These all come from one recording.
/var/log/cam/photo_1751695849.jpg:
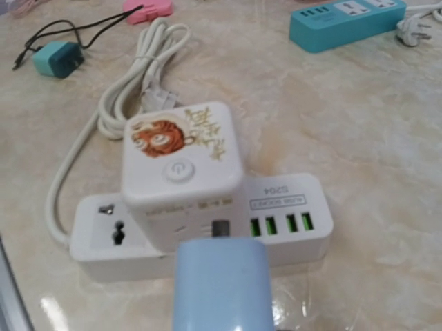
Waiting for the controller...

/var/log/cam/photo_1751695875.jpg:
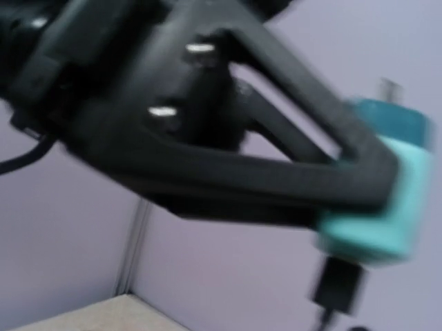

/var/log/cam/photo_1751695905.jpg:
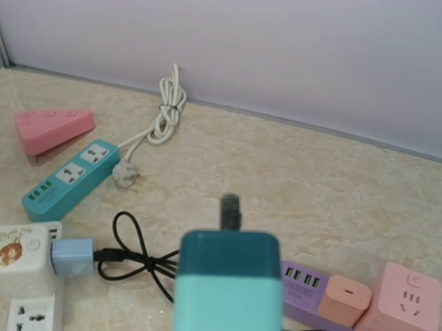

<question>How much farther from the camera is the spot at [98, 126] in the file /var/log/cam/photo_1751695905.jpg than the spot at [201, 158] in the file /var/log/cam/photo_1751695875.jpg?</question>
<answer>51.9 centimeters.</answer>
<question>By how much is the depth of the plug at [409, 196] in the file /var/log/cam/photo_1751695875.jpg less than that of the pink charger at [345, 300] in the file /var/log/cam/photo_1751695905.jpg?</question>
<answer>21.4 centimeters.</answer>
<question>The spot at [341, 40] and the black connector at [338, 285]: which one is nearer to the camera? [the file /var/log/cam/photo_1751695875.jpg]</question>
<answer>The black connector at [338, 285].</answer>
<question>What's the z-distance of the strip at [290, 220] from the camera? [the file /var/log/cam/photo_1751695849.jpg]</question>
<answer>20.4 centimeters.</answer>
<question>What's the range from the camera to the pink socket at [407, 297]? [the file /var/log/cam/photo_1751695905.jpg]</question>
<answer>28.2 centimeters.</answer>
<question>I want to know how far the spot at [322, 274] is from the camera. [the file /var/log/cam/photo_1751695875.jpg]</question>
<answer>11.1 centimeters.</answer>
